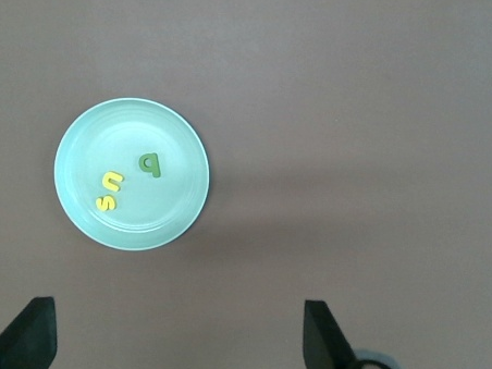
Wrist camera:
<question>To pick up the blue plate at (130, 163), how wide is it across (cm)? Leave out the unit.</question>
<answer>19.8</answer>
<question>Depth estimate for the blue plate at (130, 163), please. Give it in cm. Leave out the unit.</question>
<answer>55.4</answer>
